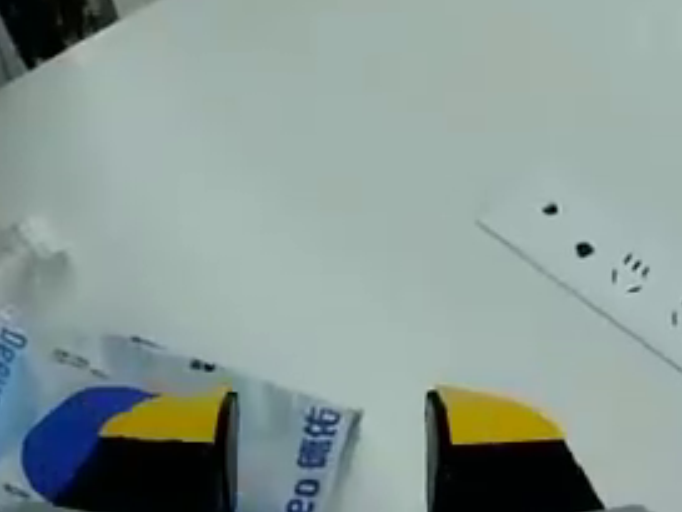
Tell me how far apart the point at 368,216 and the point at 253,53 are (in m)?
0.21

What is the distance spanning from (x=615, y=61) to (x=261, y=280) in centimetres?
32.1

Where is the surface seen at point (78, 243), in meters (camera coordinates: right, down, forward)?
(-0.171, -0.003, 0.318)

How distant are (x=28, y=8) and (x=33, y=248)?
44.1cm

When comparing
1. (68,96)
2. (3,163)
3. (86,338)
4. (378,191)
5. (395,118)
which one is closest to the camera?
(86,338)

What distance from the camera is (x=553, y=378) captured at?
23.3cm

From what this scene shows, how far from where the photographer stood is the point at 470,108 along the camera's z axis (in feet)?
1.14

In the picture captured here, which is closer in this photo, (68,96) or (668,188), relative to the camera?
(668,188)

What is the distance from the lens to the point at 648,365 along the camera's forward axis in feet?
0.74

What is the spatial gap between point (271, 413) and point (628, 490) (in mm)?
165

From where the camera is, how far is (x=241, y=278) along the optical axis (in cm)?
29.0

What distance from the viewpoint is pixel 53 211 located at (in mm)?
340

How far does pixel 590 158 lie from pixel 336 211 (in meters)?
0.17

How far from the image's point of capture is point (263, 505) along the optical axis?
0.664 ft

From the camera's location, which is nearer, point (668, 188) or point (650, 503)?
point (650, 503)

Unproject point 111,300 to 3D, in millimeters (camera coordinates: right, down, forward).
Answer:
(-133, 30, 289)

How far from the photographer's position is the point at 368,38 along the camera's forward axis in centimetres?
41.8

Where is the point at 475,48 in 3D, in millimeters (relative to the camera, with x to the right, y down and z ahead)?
(111, -163, 392)

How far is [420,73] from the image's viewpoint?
38.0 centimetres

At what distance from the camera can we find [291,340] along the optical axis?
10.42 inches

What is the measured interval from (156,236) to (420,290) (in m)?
0.16

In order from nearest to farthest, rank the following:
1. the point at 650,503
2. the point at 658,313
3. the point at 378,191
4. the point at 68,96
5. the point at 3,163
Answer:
1. the point at 650,503
2. the point at 658,313
3. the point at 378,191
4. the point at 3,163
5. the point at 68,96
